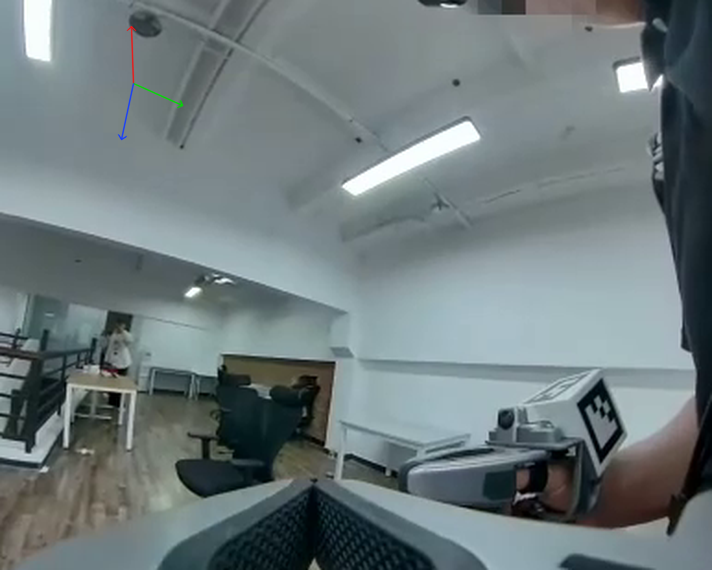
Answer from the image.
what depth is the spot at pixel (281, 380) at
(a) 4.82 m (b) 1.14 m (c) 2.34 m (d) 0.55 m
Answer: a
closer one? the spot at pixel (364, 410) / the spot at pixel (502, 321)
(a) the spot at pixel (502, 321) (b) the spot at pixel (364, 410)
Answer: a
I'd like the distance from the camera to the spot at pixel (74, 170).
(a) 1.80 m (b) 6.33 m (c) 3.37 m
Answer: a
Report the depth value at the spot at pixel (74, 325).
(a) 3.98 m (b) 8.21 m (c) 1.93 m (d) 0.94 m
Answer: a
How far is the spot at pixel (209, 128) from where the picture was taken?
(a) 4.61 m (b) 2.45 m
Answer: b
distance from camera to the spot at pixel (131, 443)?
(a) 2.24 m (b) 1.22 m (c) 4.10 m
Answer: a
